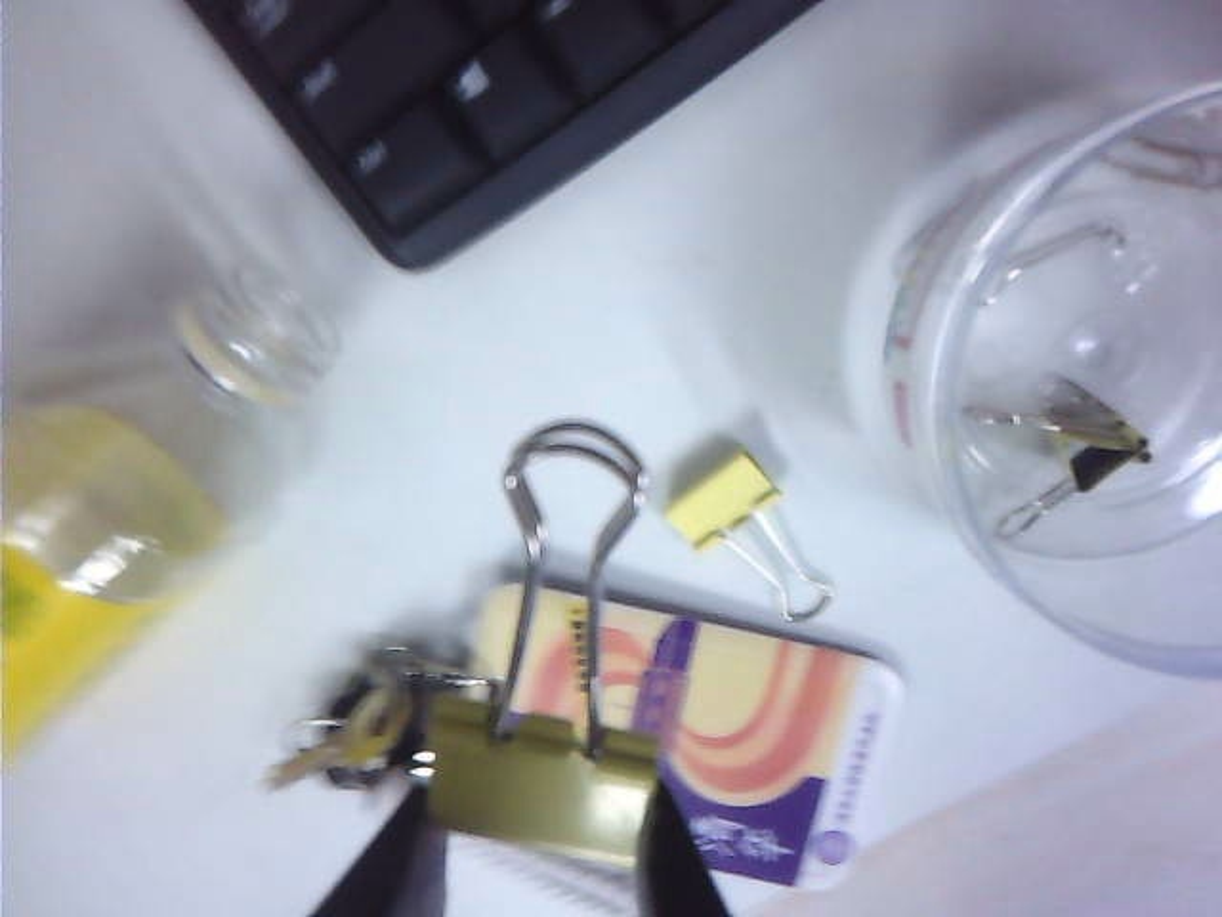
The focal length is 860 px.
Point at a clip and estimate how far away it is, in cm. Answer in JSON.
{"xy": [736, 495], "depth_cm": 21.4}
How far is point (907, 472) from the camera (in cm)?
21.3
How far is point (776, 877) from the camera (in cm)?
23.5
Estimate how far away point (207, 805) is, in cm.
25.7
